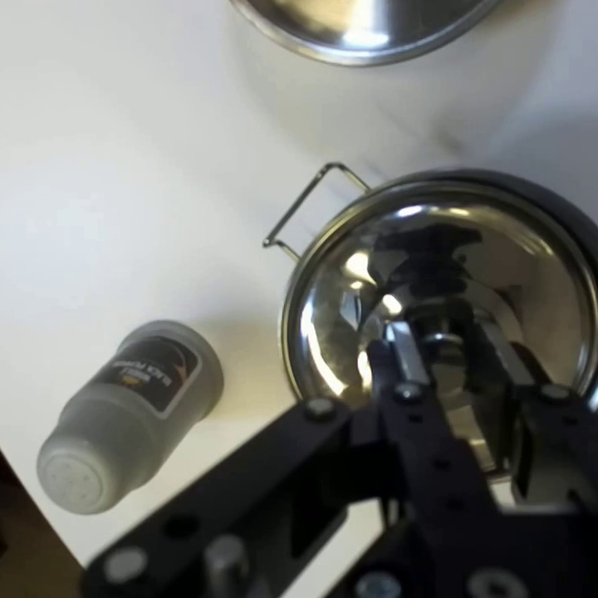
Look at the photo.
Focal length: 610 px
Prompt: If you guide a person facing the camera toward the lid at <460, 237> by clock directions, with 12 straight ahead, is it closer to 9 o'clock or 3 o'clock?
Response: 9 o'clock

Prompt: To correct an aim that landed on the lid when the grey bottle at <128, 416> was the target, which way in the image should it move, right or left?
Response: left

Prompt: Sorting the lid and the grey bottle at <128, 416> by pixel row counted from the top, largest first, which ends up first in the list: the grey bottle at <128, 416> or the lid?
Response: the grey bottle

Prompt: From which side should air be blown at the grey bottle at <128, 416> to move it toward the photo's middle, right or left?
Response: left

